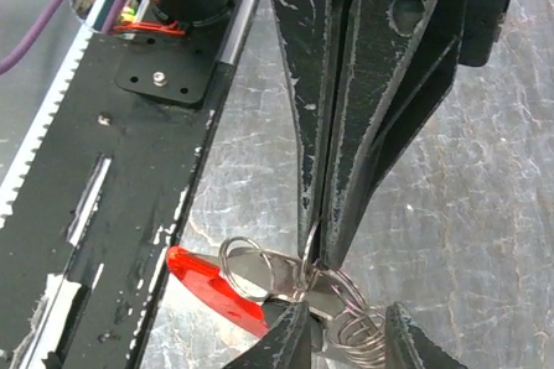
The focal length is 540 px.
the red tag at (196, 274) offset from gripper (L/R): left by 57 millimeters
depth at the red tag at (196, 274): 202 millimeters
